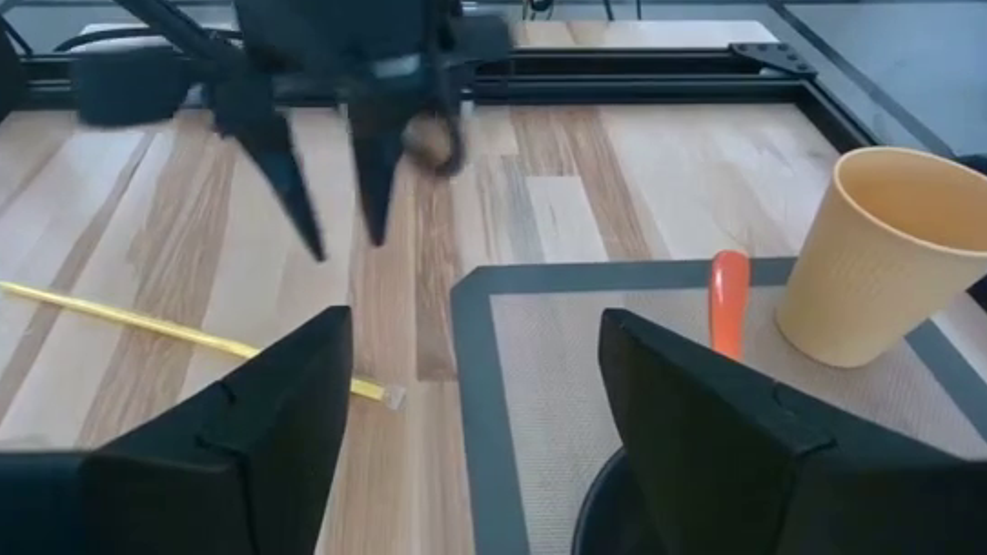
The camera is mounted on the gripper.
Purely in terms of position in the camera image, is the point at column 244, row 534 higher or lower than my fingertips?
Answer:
Lower
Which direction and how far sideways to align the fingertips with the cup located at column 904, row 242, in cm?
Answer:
Right by 20.6 centimetres
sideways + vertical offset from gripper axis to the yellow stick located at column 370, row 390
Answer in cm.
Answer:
Left by 3.9 centimetres, down by 13.9 centimetres
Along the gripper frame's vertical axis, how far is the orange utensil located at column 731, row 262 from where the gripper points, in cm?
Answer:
Down by 4.1 centimetres
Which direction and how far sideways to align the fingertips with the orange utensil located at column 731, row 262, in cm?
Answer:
Right by 11.6 centimetres
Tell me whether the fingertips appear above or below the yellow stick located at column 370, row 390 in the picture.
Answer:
Above
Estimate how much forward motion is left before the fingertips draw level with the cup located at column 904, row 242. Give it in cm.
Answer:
15.0 centimetres
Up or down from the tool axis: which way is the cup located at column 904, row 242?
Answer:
Down
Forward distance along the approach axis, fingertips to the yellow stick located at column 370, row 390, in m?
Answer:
0.177 metres
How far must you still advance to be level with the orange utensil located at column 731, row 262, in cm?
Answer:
12.5 centimetres
